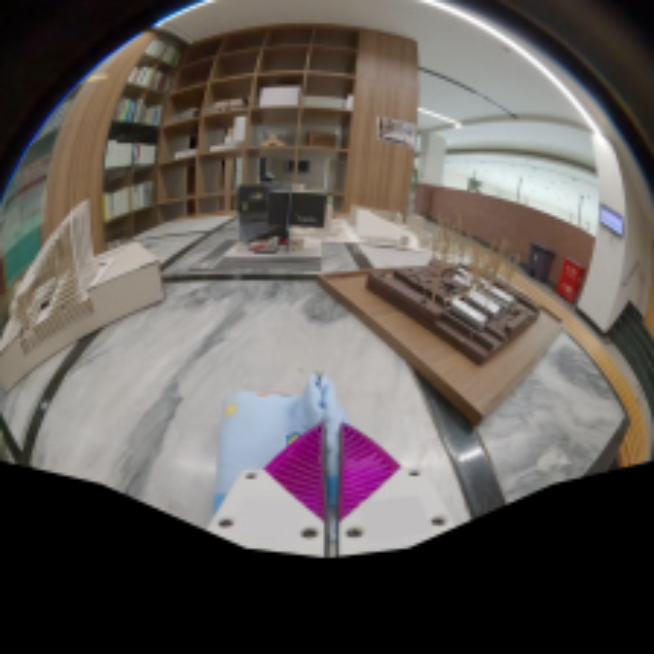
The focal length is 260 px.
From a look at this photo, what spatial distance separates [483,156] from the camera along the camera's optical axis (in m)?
4.755

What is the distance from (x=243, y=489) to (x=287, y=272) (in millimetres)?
551

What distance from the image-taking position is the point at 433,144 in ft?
17.900

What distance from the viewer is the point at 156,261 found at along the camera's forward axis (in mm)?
406

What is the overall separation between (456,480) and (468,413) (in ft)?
0.291

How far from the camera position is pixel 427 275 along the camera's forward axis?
547mm

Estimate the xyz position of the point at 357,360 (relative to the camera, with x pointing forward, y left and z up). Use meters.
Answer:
(0.347, -0.041, -0.047)

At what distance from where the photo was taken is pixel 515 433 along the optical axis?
230 millimetres

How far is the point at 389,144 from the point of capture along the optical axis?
7.103 feet

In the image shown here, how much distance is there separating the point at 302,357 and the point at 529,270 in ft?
14.458

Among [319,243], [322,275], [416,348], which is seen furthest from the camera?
[319,243]

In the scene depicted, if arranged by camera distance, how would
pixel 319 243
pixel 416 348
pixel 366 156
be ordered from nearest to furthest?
pixel 416 348 < pixel 319 243 < pixel 366 156

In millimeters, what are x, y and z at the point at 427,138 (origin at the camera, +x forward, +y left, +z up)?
(5397, -2879, 5393)

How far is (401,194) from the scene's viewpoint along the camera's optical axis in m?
2.463

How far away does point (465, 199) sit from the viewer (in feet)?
16.700

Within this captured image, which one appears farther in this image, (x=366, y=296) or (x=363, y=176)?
(x=363, y=176)

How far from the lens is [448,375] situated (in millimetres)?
319

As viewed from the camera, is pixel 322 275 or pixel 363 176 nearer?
pixel 322 275

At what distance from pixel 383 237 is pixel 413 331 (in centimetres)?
71.8

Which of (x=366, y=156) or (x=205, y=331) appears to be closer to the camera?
(x=205, y=331)

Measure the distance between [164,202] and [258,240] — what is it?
2608 millimetres

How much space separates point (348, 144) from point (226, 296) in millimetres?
2531

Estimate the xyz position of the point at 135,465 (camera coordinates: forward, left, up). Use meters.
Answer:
(0.166, 0.190, -0.138)
